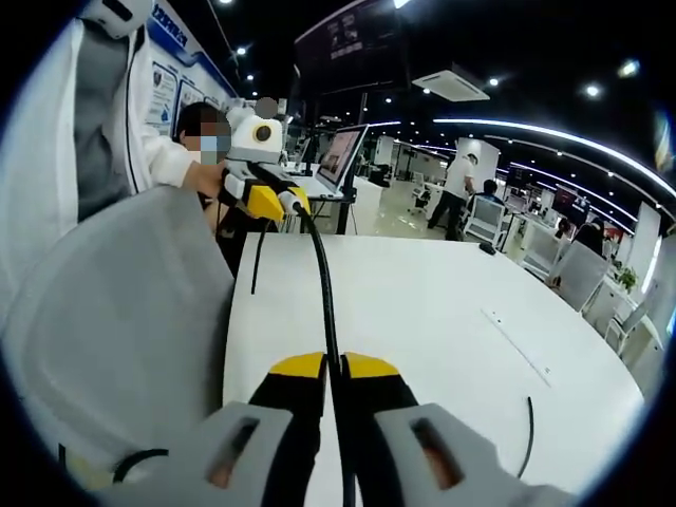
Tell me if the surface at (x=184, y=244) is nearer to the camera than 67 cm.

Yes.

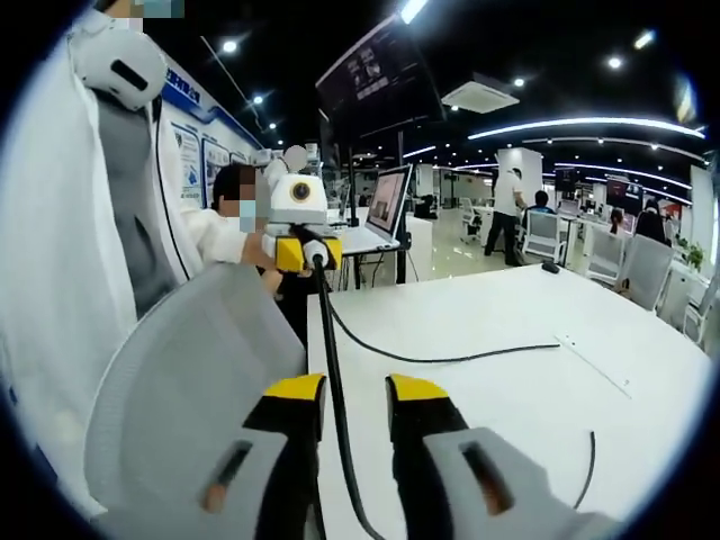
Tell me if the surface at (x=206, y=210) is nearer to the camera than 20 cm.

No.

